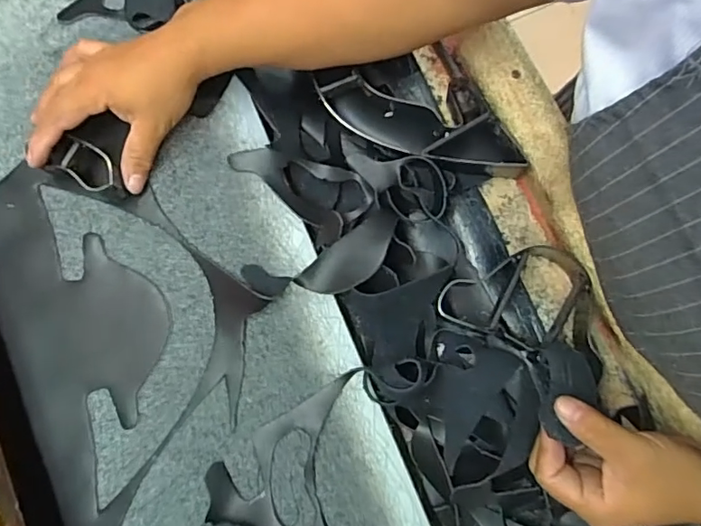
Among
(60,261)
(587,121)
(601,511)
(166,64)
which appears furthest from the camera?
(60,261)

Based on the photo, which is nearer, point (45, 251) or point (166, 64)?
point (166, 64)

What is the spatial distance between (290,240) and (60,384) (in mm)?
213

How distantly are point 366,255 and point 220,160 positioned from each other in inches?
5.86

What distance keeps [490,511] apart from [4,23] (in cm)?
58.6

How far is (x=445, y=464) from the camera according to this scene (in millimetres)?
408

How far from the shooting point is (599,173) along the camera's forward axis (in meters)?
0.278

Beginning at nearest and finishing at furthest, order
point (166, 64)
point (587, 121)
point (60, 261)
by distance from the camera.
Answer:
point (587, 121), point (166, 64), point (60, 261)

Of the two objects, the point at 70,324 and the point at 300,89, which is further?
the point at 300,89

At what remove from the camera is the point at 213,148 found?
451mm

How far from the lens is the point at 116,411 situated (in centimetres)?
41.6

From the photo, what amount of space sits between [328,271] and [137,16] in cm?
27.9

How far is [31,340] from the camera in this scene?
1.403 ft

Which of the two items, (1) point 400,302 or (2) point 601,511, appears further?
(1) point 400,302

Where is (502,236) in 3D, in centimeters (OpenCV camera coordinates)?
(12.7, -2.2, 44.6)

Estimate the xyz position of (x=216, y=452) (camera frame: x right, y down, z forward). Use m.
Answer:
(-0.103, 0.145, 0.408)

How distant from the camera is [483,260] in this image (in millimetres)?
439

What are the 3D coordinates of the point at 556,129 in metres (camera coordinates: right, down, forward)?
(0.161, -0.104, 0.417)

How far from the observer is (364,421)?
40.9 cm

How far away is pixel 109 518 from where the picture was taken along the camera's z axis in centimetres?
40.2

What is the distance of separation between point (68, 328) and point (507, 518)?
0.377 m

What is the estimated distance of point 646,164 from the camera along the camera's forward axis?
24.9 cm

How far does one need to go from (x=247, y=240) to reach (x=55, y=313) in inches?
6.45
